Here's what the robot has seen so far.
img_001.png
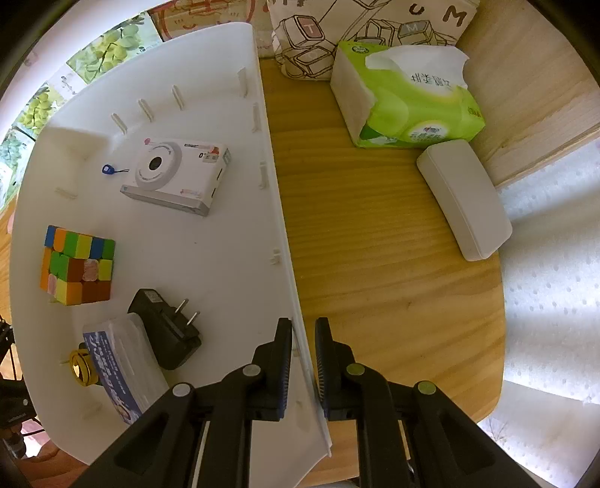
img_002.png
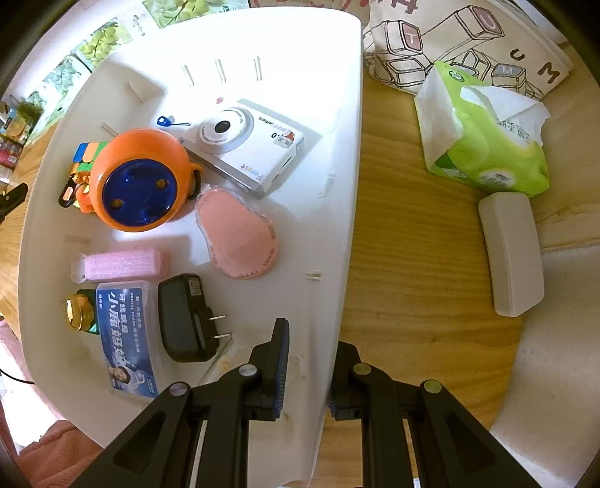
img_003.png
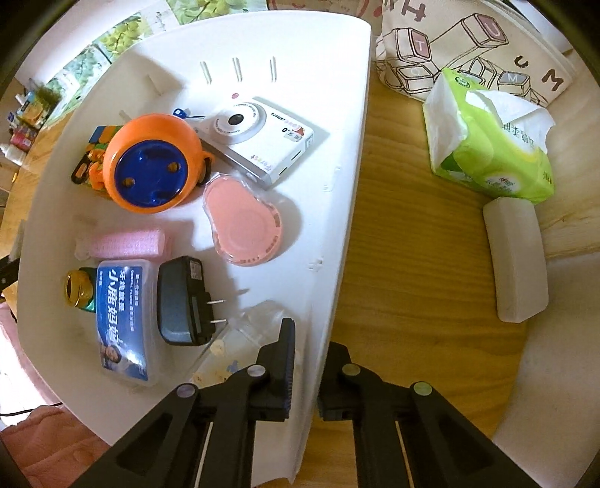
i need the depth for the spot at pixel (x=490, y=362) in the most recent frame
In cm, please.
The spot at pixel (x=490, y=362) in the most recent frame appears at a camera distance of 14.7 centimetres.

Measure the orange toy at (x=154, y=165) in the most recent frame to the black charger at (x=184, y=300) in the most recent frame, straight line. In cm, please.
The actual distance between the orange toy at (x=154, y=165) in the most recent frame and the black charger at (x=184, y=300) in the most recent frame is close to 9.2 centimetres.

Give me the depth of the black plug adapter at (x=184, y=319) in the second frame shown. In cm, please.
The camera depth at the black plug adapter at (x=184, y=319) in the second frame shown is 13.3 centimetres.

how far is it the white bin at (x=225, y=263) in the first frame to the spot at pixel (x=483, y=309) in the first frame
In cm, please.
A straight line from the white bin at (x=225, y=263) in the first frame to the spot at pixel (x=483, y=309) in the first frame would be 24.2 centimetres long.

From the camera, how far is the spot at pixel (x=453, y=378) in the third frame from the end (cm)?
The camera depth at the spot at pixel (x=453, y=378) in the third frame from the end is 16.7 centimetres.

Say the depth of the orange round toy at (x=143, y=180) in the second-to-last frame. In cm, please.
From the lens, the orange round toy at (x=143, y=180) in the second-to-last frame is about 11.2 centimetres away.

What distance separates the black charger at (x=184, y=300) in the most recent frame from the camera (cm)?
The range from the camera to the black charger at (x=184, y=300) in the most recent frame is 13.2 centimetres.

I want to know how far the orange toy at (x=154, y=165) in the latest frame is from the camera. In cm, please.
The distance between the lens and the orange toy at (x=154, y=165) in the latest frame is 11.8 centimetres.

